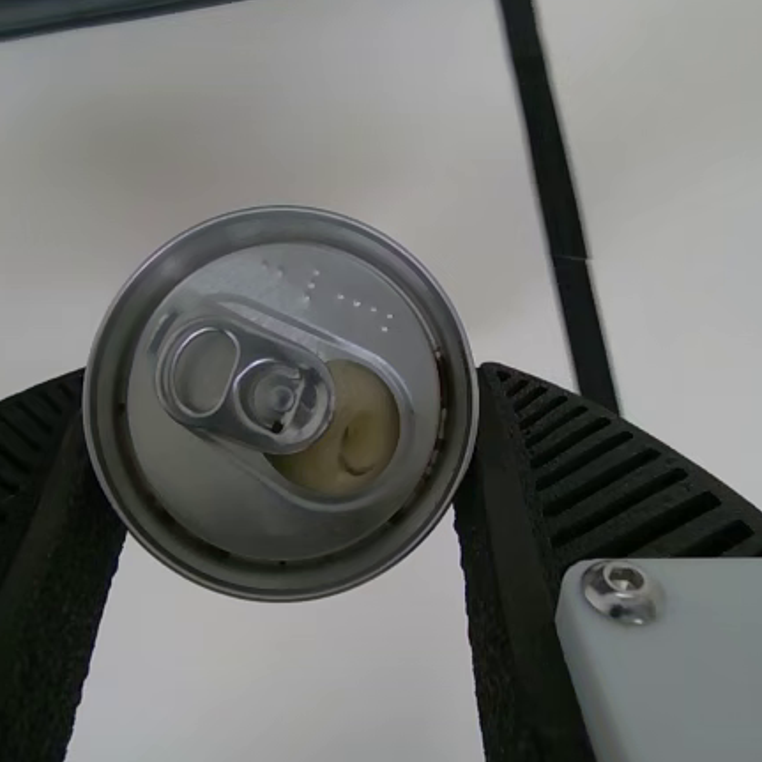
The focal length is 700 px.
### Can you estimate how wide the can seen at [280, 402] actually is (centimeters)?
The can seen at [280, 402]: about 5.5 cm.

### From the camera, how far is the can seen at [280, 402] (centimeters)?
It's roughly 9.4 cm from the lens.

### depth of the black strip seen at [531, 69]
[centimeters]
Estimated at 34.2 cm.

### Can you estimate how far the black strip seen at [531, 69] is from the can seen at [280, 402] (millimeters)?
Estimated: 303 mm.

